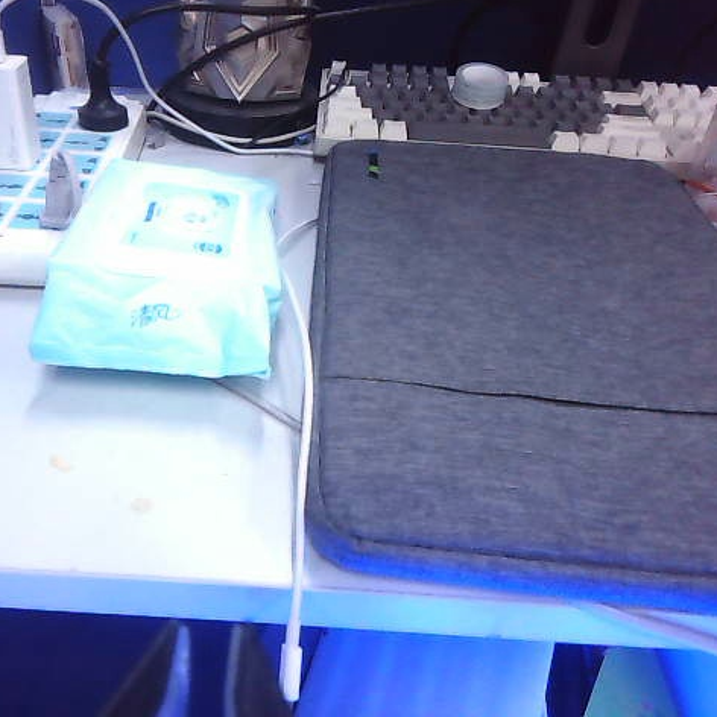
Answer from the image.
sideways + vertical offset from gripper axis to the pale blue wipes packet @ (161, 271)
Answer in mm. left 52 mm; down 53 mm
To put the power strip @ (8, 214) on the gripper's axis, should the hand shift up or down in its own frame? down
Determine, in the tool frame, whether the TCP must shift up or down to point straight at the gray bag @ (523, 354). down
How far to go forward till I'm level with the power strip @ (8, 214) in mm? 348 mm
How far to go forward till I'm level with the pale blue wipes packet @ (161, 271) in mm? 260 mm
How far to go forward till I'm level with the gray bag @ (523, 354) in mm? 253 mm
